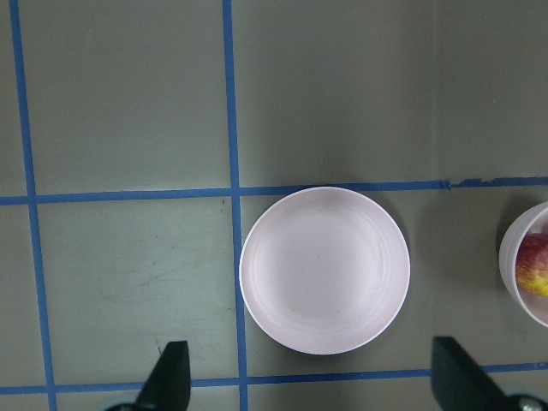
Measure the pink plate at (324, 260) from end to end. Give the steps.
True span ≈ 19.9 cm
Endpoints: (240, 270), (409, 270)
Span in pixels = 409 - 240 = 169 px
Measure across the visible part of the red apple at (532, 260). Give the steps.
True span ≈ 6.6 cm
Endpoints: (532, 234), (532, 292)
Span in pixels = 292 - 234 = 58 px
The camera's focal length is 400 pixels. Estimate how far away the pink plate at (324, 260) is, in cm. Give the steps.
Depth = focal length * true span / span in pixels = 400 * 19.9 / 169 = 47.1 cm
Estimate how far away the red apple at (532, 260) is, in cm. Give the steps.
Depth = focal length * true span / span in pixels = 400 * 6.6 / 58 = 45.5 cm
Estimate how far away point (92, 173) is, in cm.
46.8
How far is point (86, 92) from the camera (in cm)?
45.8
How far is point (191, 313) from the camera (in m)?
0.490
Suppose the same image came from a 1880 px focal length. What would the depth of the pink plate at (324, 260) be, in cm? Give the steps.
Depth = focal length * true span / span in pixels = 1880 * 19.9 / 169 = 221.4 cm
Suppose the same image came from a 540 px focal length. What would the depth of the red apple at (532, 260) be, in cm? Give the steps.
Depth = focal length * true span / span in pixels = 540 * 6.6 / 58 = 61.4 cm
